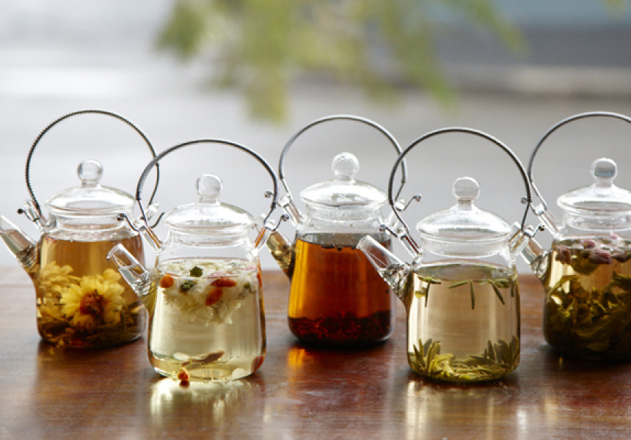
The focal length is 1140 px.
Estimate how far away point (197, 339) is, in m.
0.709
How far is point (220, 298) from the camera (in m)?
0.709
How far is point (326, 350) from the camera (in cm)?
79.5
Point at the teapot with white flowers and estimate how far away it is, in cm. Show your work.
Location: (202, 282)
Opposite edges: (200, 139), (205, 379)
Size in pixels = √((205 − 200)² + (379 − 139)²) = 240 px
Real size ≈ 15.2 cm
Depth = focal length × real size ÷ size in pixels = 1140 × 15.2 ÷ 240 = 72.2 cm
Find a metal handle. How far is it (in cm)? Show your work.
Location: (466, 131)
Opposite edges: (392, 168), (522, 165)
Size in pixels = √((522 − 392)² + (168 − 165)²) = 130 px
Real size ≈ 8.3 cm
Depth = focal length × real size ÷ size in pixels = 1140 × 8.3 ÷ 130 = 72.8 cm
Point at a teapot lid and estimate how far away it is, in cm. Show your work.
Location: (464, 218)
Opposite edges: (418, 222), (503, 220)
Size in pixels = √((503 − 418)² + (222 − 220)²) = 85 px
Real size ≈ 5.4 cm
Depth = focal length × real size ÷ size in pixels = 1140 × 5.4 ÷ 85 = 72.4 cm
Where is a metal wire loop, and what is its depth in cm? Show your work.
Location: (212, 142)
Opposite edges: (143, 171), (272, 170)
Size in pixels = √((272 − 143)² + (171 − 170)²) = 129 px
Real size ≈ 8.3 cm
Depth = focal length × real size ÷ size in pixels = 1140 × 8.3 ÷ 129 = 73.3 cm
